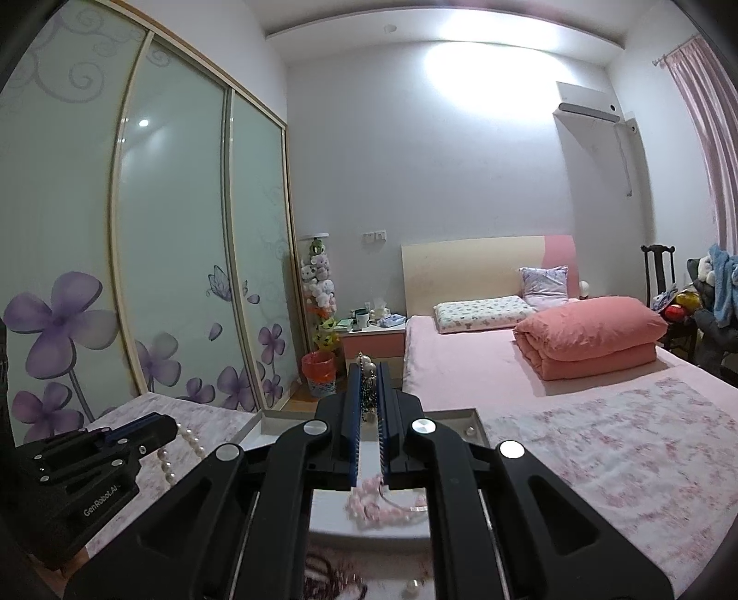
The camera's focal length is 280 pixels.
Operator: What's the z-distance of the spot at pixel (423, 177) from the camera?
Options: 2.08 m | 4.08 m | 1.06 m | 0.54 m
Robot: 2.08 m
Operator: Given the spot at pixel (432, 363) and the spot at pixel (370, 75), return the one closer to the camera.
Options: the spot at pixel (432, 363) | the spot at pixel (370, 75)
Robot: the spot at pixel (432, 363)
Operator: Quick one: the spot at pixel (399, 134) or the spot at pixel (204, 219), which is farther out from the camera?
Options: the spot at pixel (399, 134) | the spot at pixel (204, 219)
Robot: the spot at pixel (399, 134)
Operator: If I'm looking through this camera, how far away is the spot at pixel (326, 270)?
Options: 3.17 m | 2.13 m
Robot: 2.13 m
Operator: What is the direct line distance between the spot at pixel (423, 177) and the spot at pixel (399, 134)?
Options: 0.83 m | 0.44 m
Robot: 0.44 m
